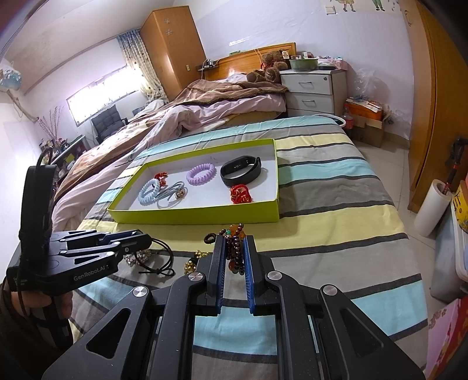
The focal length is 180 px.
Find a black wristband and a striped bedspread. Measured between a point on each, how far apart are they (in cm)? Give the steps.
Black wristband: at (241, 162), depth ≈ 28.7 cm
Striped bedspread: at (338, 231), depth ≈ 16.3 cm
Offset in the image plane ≈ 13.3 cm
Depth offset = 28.7 - 16.3 = 12.4 cm
Distance = sqrt(offset in the image plane^2 + depth offset^2) = sqrt(13.3^2 + 12.4^2) = 18.2 cm
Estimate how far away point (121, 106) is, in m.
2.23
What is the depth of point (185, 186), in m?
0.30
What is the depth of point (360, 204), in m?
0.18
